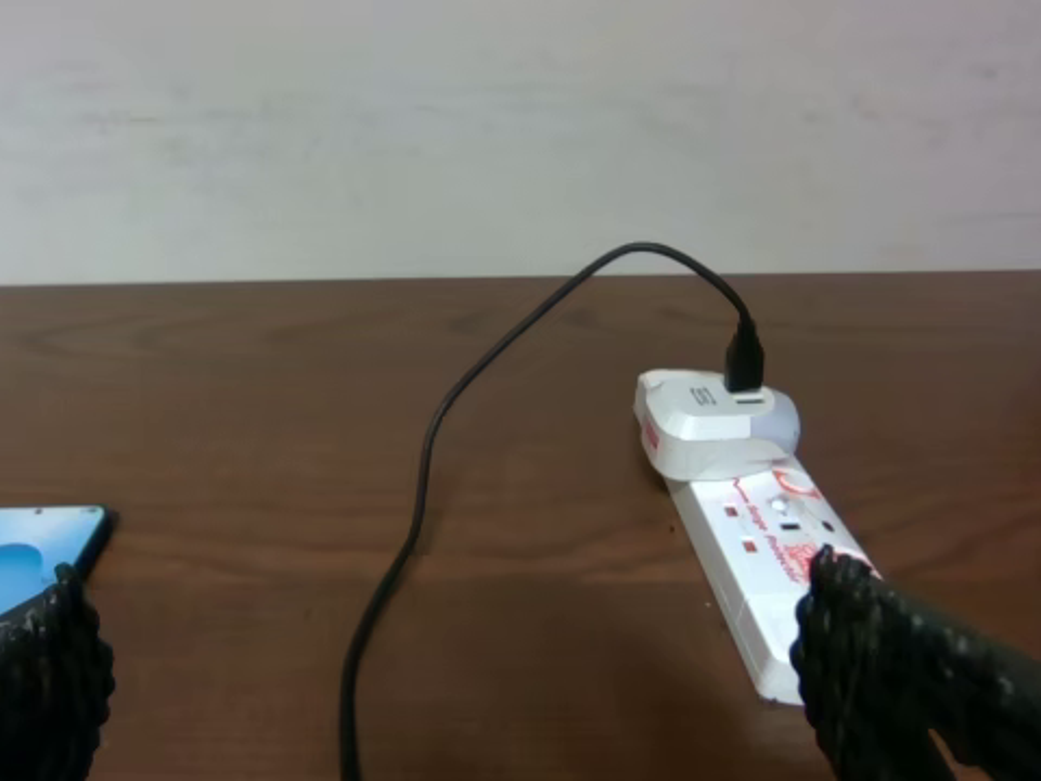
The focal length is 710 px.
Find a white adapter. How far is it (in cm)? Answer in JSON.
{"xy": [714, 432], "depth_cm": 32.5}
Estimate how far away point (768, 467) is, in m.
0.34
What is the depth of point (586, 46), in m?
0.53
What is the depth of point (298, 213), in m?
0.60
